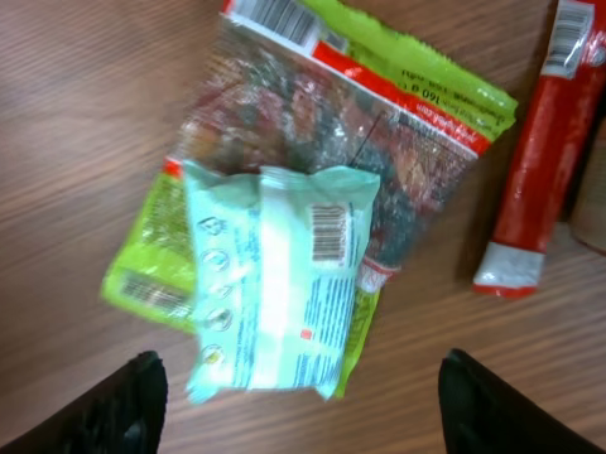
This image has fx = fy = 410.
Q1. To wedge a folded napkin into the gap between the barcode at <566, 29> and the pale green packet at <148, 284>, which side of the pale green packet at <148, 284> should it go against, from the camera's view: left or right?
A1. right

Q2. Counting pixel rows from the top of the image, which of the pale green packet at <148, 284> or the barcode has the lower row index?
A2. the barcode

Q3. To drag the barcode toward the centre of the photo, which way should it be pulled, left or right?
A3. left

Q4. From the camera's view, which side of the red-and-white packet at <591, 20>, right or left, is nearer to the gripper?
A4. left

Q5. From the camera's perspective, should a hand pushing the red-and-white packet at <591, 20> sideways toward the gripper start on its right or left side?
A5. right

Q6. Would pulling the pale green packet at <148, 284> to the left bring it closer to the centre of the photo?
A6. no

